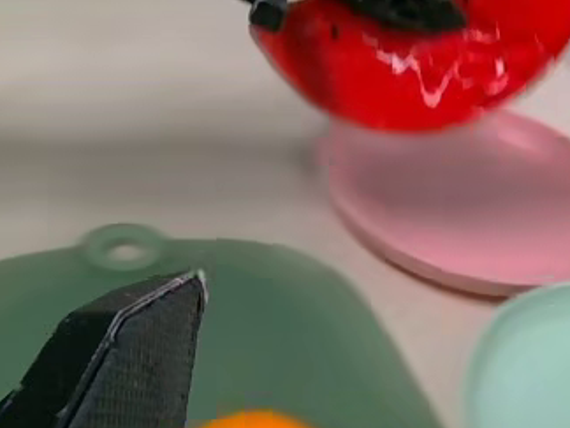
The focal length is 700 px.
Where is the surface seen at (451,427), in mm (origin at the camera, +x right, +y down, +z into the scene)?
(69, 89, 280)

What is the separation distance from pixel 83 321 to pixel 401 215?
330 millimetres

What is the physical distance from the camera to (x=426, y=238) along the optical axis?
15.05 inches

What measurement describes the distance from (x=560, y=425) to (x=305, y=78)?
7.73 inches

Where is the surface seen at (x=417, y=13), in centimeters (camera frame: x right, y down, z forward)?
(5.8, -8.7, 30.1)

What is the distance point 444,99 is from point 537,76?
0.046 m

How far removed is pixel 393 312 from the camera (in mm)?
335

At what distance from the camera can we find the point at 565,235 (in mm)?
406

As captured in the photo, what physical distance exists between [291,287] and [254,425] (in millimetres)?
137

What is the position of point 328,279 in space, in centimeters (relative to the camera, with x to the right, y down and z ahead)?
(2.2, 3.3, 34.8)

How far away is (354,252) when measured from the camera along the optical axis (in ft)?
1.216

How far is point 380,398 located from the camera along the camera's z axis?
28.8cm

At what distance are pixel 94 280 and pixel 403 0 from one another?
18.4cm

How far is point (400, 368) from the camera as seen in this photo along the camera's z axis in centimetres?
30.4

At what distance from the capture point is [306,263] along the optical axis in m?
0.357

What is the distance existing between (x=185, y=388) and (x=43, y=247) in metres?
0.267

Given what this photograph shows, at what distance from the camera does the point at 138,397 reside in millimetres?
77

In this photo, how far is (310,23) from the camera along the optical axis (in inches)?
12.41
